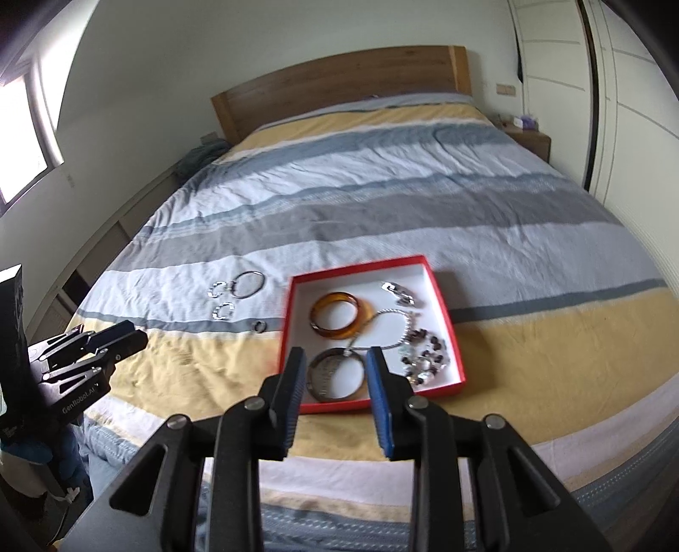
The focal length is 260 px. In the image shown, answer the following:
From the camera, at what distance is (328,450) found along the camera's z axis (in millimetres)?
244

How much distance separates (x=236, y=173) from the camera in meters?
1.107

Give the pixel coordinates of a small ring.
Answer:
[259, 326]

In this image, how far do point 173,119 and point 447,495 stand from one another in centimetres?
245.5

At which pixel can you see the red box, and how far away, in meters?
[461,374], 0.240 meters

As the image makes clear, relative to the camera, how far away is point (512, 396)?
0.226m

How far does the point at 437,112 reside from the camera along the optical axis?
1.098 meters

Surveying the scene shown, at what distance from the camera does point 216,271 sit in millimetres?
523

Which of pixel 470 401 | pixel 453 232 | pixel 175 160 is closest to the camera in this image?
pixel 470 401

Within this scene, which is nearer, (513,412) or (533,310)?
(513,412)

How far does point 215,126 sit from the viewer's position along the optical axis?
1627 mm

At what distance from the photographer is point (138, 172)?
131.5 centimetres

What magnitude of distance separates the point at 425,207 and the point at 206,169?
4.284 feet

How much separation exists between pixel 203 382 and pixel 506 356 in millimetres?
415

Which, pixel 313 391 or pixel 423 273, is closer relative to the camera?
pixel 313 391

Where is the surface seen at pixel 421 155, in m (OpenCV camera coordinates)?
(0.276, -0.423, 0.739)

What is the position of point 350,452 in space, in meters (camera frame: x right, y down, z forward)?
(0.015, 0.178, 0.239)

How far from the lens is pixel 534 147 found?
1153mm

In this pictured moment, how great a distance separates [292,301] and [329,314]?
57 mm
